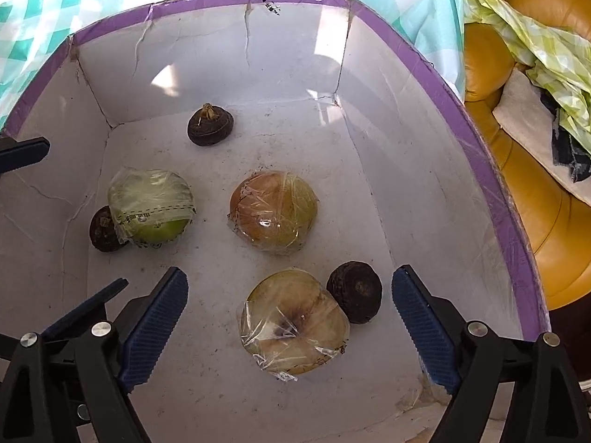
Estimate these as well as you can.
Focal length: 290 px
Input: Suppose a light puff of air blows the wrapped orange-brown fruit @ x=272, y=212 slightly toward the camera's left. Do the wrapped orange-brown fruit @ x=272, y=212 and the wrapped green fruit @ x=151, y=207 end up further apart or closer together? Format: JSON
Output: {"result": "closer together"}
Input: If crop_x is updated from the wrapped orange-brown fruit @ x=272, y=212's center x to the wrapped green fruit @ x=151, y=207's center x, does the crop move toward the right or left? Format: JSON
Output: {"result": "left"}
